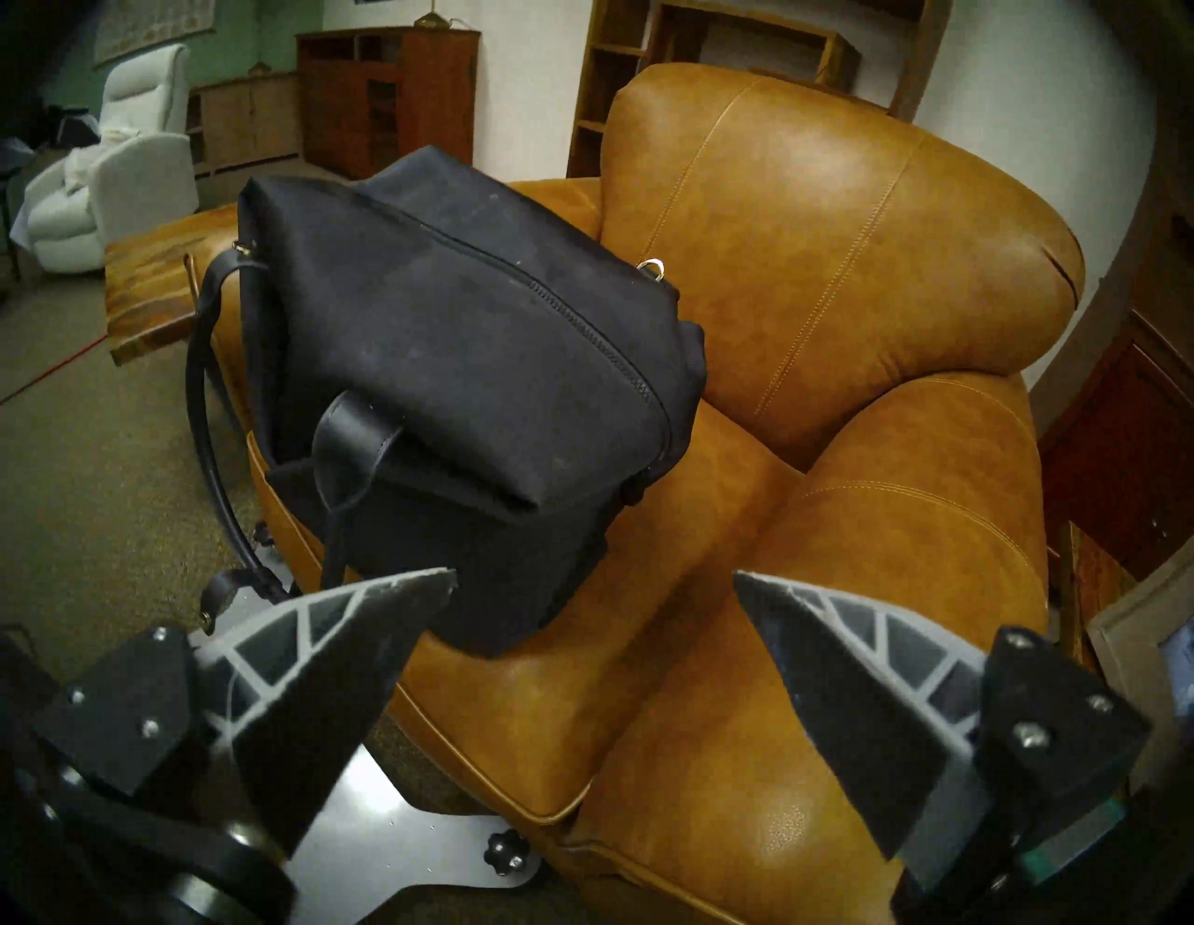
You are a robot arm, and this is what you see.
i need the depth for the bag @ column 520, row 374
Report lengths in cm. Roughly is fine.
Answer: 25 centimetres
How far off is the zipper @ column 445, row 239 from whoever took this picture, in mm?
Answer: 314 millimetres
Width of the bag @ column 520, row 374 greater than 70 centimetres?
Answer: no
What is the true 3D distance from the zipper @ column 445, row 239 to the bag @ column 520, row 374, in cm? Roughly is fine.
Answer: 15 centimetres
